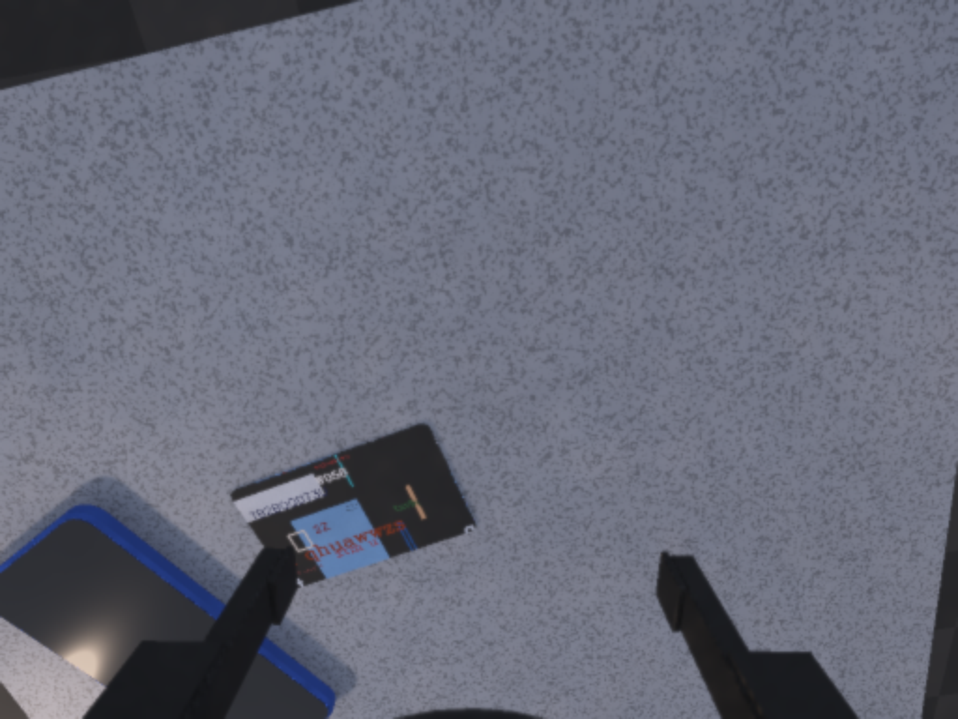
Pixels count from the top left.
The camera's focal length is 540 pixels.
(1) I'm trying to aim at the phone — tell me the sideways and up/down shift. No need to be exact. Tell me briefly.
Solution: 14 centimeters to the left and 6 centimeters down, roughly.
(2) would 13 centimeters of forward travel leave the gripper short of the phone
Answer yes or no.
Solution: no
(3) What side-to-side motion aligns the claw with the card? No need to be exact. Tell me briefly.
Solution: Looks like 5 centimeters to the left.
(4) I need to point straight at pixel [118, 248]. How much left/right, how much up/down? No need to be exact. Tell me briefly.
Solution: Move 12 centimeters to the left and 8 centimeters up.
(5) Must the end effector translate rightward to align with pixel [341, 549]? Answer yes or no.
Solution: no
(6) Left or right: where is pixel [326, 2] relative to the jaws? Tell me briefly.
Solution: Confirmed: left.
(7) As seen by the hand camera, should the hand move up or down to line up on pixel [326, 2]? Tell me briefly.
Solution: Up, in the image.
